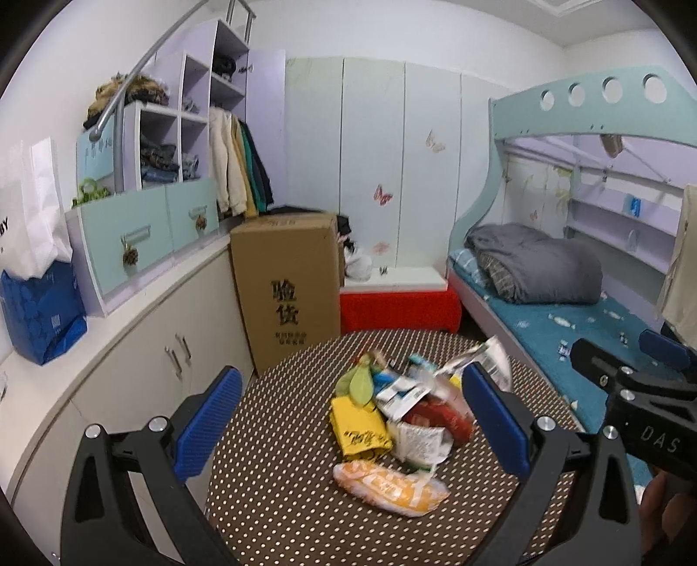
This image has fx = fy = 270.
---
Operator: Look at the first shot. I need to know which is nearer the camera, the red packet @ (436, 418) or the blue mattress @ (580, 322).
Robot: the red packet
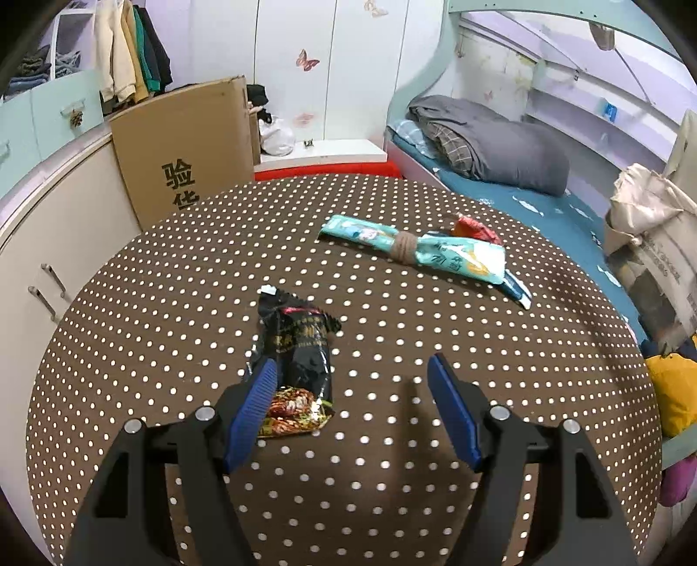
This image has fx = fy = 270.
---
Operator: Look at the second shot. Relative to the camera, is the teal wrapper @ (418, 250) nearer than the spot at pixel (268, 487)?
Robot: no
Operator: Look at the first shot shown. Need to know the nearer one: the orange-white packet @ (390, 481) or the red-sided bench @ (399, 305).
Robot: the orange-white packet
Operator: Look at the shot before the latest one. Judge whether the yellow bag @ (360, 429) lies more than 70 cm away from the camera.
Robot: no
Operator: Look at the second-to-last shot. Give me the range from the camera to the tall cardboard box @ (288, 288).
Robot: 112.5 cm
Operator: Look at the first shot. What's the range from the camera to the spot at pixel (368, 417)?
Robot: 32.0 cm
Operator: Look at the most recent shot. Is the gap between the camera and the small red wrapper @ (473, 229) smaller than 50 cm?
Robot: yes
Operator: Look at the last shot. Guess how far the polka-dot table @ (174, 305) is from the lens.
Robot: 15.5 cm
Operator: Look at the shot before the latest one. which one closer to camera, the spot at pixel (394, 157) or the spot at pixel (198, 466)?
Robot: the spot at pixel (198, 466)
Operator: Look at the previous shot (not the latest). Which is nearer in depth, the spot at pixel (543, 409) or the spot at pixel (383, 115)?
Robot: the spot at pixel (543, 409)
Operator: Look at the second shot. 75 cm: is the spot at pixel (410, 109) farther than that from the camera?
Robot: yes
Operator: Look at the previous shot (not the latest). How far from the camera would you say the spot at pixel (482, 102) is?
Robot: 135.2 cm
